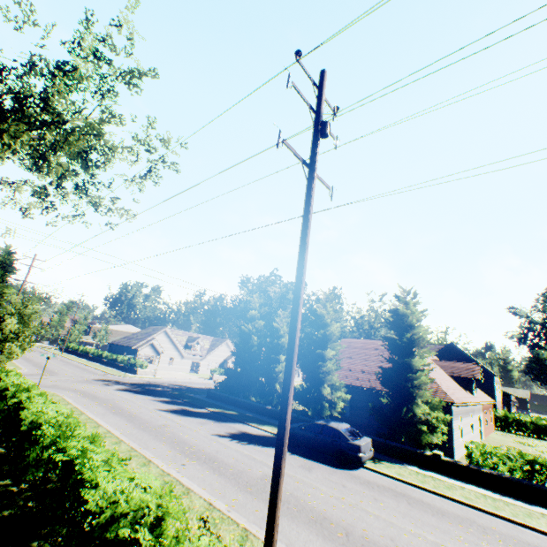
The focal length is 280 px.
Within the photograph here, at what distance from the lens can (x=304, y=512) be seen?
9.00 meters

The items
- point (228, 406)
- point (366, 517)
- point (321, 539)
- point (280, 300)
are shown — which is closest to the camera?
point (321, 539)

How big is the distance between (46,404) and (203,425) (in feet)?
31.7

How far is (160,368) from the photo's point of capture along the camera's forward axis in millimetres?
50986

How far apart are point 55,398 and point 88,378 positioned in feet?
41.0

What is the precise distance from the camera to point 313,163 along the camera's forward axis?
22.2ft

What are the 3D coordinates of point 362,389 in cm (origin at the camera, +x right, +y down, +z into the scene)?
(700, 912, 2225)

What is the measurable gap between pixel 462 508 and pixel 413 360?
25.9 ft

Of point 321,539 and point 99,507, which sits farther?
point 321,539

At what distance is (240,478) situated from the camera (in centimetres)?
1077

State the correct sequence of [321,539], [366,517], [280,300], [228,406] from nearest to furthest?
[321,539] < [366,517] < [228,406] < [280,300]

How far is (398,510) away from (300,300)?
9783 mm

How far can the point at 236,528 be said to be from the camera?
7.46 m

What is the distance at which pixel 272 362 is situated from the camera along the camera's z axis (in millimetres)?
25428

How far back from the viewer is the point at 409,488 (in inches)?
487

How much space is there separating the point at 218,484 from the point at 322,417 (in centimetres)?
1262

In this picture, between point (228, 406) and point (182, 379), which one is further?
point (182, 379)

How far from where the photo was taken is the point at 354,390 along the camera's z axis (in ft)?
75.6

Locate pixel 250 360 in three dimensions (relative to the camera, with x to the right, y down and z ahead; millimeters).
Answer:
(-2273, 8653, 28069)

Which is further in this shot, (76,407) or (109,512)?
(76,407)

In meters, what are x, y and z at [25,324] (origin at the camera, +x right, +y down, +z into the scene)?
(-17.54, 3.66, 19.86)

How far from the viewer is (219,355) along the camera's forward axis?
201ft

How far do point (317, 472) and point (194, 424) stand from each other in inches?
333
